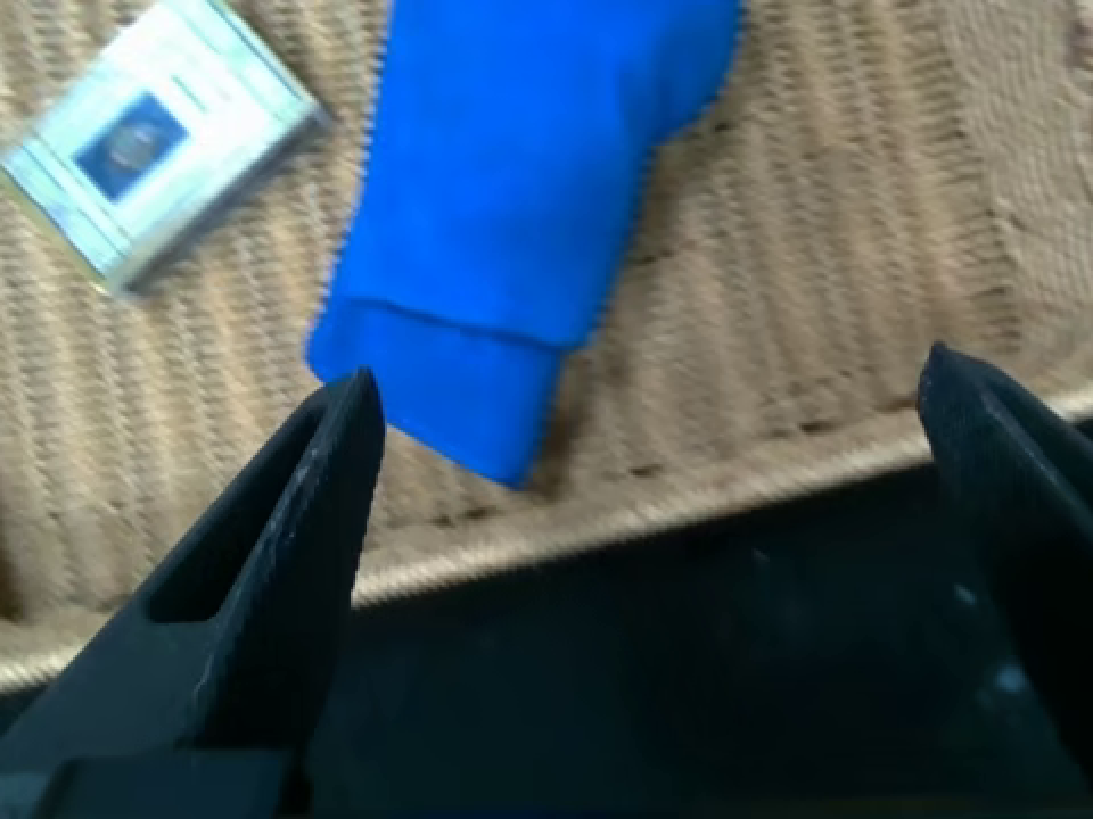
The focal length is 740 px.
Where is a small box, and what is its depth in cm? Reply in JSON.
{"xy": [183, 114], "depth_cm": 24.5}
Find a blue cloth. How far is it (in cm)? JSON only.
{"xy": [538, 89], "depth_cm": 21.1}
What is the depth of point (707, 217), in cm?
26.5
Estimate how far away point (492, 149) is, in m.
0.21
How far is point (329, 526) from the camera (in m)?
0.10
